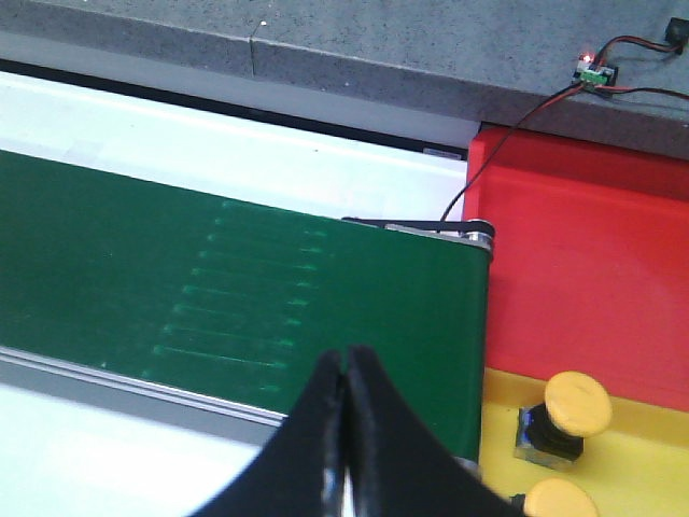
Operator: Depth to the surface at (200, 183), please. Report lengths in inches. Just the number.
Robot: 19.5
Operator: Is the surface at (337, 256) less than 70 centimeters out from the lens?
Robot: Yes
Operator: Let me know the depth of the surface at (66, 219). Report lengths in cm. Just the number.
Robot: 37.5
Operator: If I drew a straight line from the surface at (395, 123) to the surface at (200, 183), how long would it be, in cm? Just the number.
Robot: 19.8
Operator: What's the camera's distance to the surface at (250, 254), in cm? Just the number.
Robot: 36.5
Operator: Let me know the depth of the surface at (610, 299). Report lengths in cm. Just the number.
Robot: 44.0
